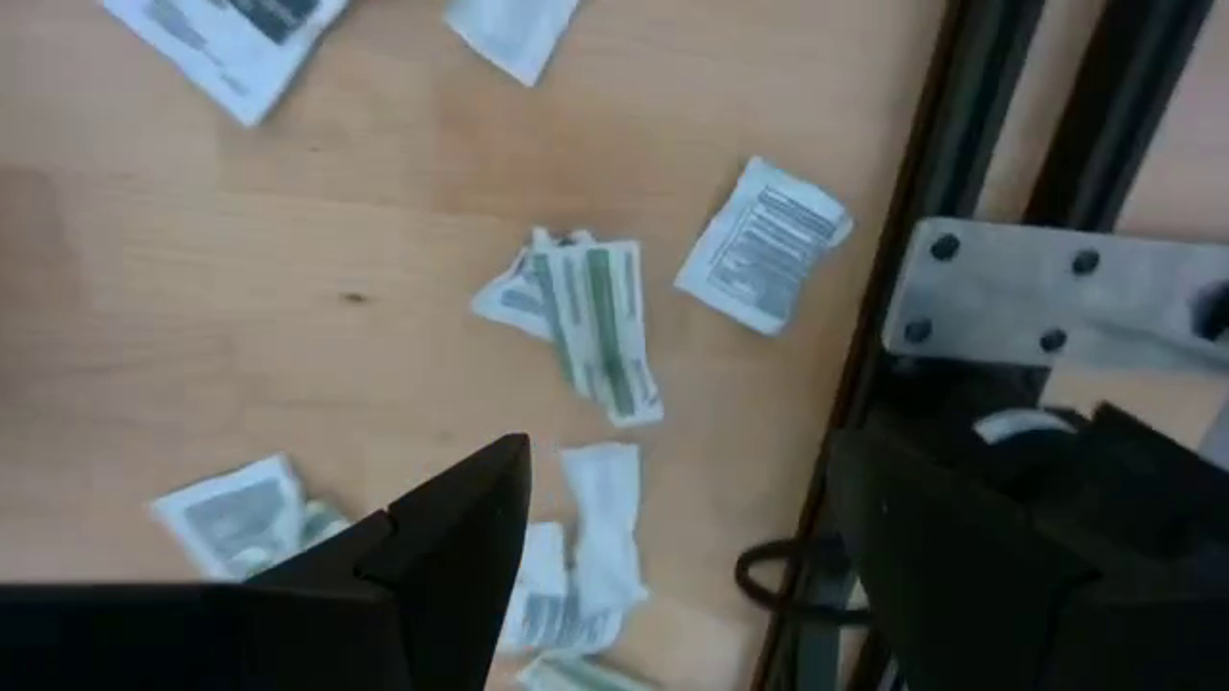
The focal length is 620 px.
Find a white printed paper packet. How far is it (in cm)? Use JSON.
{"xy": [778, 227], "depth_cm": 22.7}
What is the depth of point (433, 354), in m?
0.234
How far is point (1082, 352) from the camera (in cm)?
24.7
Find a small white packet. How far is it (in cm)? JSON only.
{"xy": [603, 463], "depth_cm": 26.7}
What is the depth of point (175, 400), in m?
0.230
